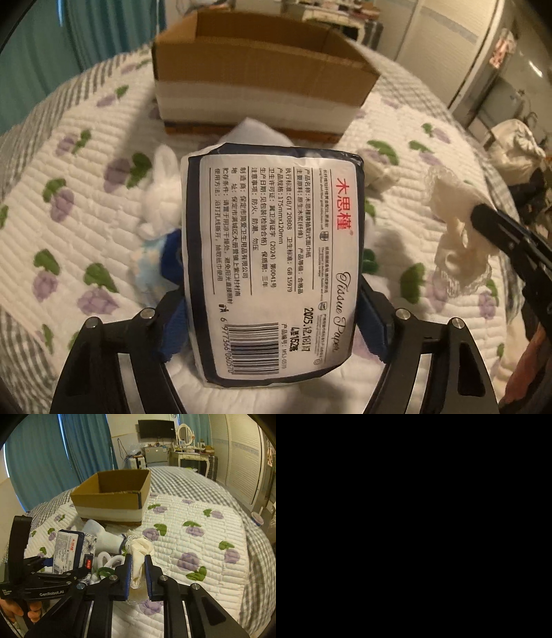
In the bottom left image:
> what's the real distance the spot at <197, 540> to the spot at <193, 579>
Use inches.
3.7
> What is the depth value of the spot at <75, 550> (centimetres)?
15.6
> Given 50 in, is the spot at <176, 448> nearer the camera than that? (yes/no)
No
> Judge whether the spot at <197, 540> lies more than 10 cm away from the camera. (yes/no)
Yes
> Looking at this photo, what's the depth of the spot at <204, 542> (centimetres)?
21.5
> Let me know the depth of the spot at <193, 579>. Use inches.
6.7
